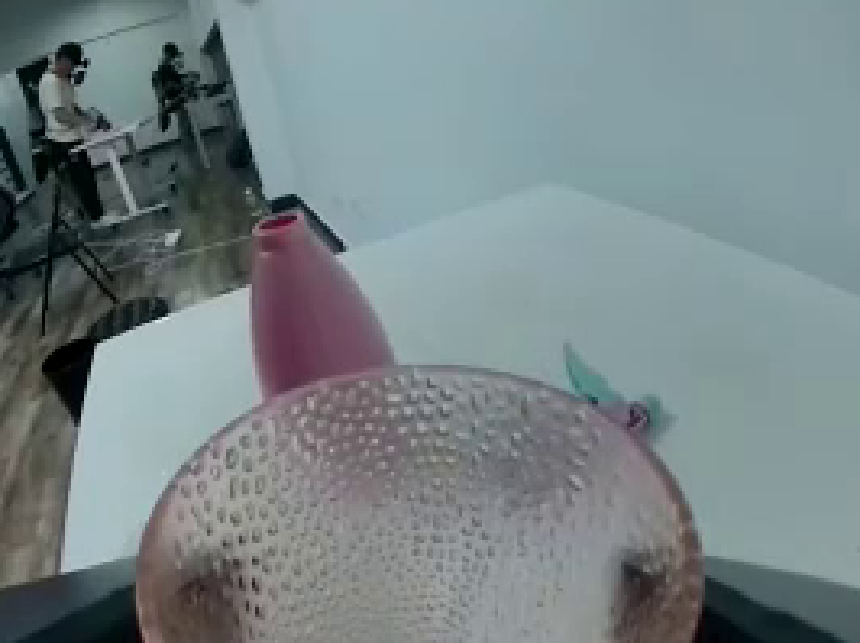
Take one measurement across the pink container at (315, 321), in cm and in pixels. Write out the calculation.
True span ~ 5.7 cm
Opposite edges: (251, 311), (358, 284)
Span in pixels = sqrt((358 - 251)**2 + (311 - 284)**2) = 110 px
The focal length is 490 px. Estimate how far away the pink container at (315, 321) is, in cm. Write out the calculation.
Depth = focal length * true span / span in pixels = 490 * 5.7 / 110 = 25.4 cm
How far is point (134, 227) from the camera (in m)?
3.679
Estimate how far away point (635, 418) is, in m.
0.270
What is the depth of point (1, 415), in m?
1.743
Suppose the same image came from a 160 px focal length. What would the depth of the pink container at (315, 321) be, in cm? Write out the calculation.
Depth = focal length * true span / span in pixels = 160 * 5.7 / 110 = 8.3 cm
